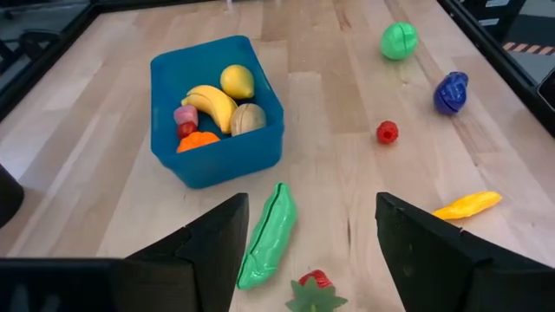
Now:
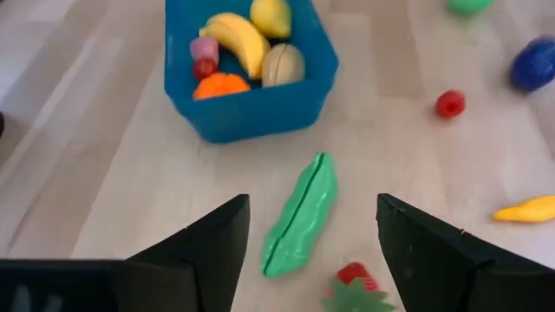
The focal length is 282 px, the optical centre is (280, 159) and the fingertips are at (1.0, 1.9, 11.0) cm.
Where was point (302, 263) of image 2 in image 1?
[270, 274]
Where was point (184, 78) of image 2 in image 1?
[169, 139]
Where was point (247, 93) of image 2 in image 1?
[218, 142]
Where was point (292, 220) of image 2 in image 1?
[258, 240]
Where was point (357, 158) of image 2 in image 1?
[315, 186]
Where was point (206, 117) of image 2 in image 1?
[188, 167]
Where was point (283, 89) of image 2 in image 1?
[246, 136]
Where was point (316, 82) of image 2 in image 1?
[271, 127]
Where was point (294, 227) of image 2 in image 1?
[260, 245]
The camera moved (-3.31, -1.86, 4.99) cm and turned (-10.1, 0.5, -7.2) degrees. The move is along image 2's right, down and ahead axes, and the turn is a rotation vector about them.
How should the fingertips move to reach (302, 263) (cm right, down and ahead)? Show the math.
Same point in image 1: (270, 274)
Lens distortion: small
With the camera's turn undone = (270, 274) rotated by (10.1, -0.5, 7.2) degrees = (258, 217)
Disparity in y = 217 - 263 = -46 px
Pixels from centre = 217 - 159 = 58 px
Depth = (focal length × move down - pixels from centre × move ahead) / disparity = (282 × (-1.86) - 58 × 4.99) / (-46) = (-524.52 - 289.42) / (-46) = -813.94 / (-46) = 17.7 cm
Right of the camera = (x - centre x) × depth / focal length = (302 - 280) × 17.7 / 282 = 1.4 cm
Down from the camera = (y - centre y) × depth / focal length = (263 - 159) × 17.7 / 282 = 6.5 cm
Offset = (right, down, depth) - fingertips = (1.4, 6.5, 17.7) - (1.0, 1.9, 11.0) = (0.4, 4.6, 6.7) cm
Would the fingertips close on that exact spot? no
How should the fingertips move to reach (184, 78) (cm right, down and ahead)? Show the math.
Same point in image 1: (169, 139)
Lens distortion: small
With the camera's turn undone = (169, 139) rotated by (10.1, -0.5, 7.2) degrees = (169, 73)
Disparity in x = 169 - 184 = -15 px
Pixels from centre = 169 - 280 = -111 px
Depth = (focal length × move right - pixels from centre × move ahead) / disparity = (282 × (-3.31) - (-111) × 4.99) / (-15) = (-933.42 - (-553.89)) / (-15) = -379.53 / (-15) = 25.3 cm
Right of the camera = (x - centre x) × depth / focal length = (184 - 280) × 25.3 / 282 = -8.6 cm
Down from the camera = (y - centre y) × depth / focal length = (78 - 159) × 25.3 / 282 = -7.3 cm
Offset = (right, down, depth) - fingertips = (-8.6, -7.3, 25.3) - (1.0, 1.9, 11.0) = (-9.6, -9.2, 14.3) cm
Would the fingertips close on that exact spot? no
